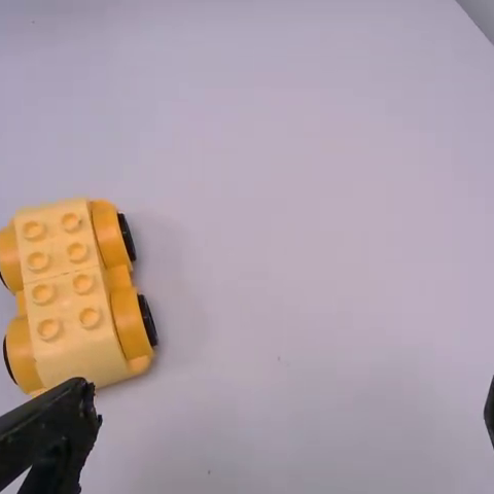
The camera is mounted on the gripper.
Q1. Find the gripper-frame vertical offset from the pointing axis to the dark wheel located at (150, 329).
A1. 43 mm down

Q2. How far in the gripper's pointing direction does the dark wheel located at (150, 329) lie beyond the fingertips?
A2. around 84 mm

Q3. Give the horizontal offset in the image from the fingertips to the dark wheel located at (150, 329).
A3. 66 mm to the left

